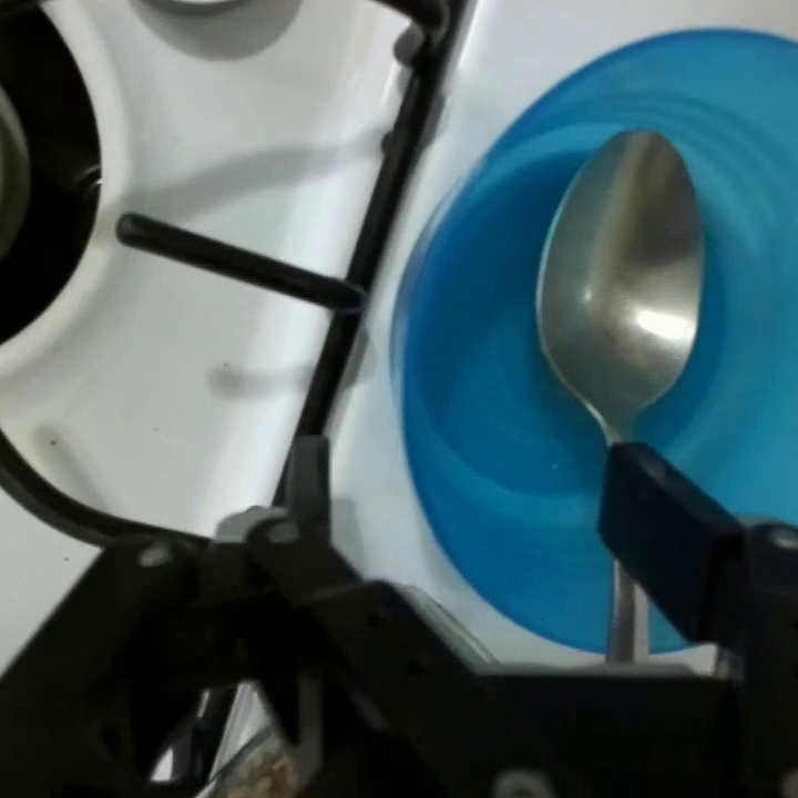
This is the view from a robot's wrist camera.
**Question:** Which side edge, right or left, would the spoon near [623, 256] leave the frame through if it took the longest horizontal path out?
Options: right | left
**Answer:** left

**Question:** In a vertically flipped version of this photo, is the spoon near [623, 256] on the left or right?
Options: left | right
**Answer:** right

